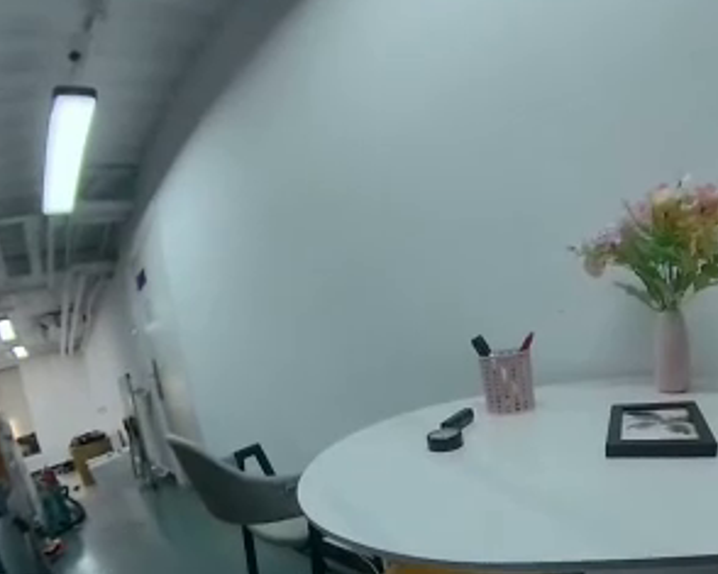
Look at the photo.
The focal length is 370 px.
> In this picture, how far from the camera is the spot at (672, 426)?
13.9 in
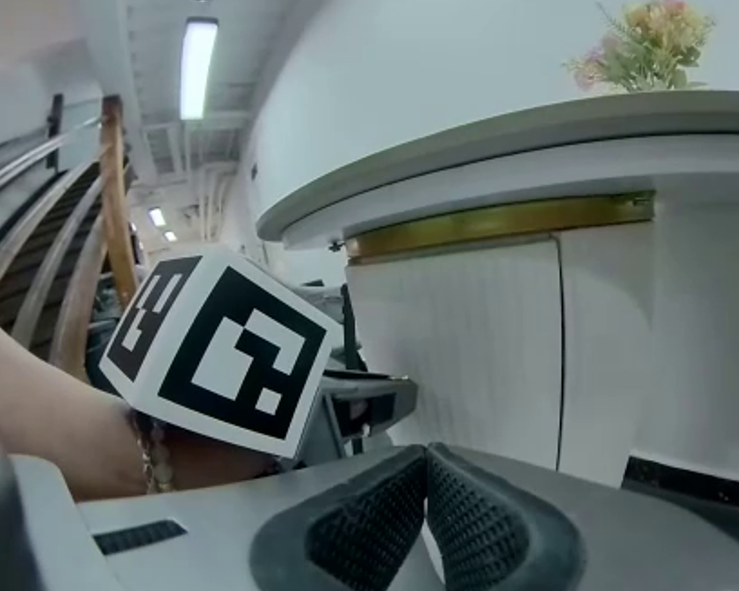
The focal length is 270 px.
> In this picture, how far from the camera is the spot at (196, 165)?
154.4 in
